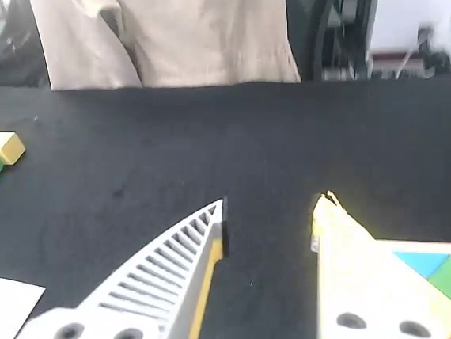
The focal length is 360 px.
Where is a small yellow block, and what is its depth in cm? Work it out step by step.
Location: (12, 149)
Opposite edges: (12, 132), (12, 164)
Size in pixels = 164 - 132 = 32 px
True size: about 4.0 cm
Distance from the camera = focal length * true size / size in pixels = 360 * 4.0 / 32 = 45.0 cm
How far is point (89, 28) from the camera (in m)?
0.551
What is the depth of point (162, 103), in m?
0.524
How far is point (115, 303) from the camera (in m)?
0.079
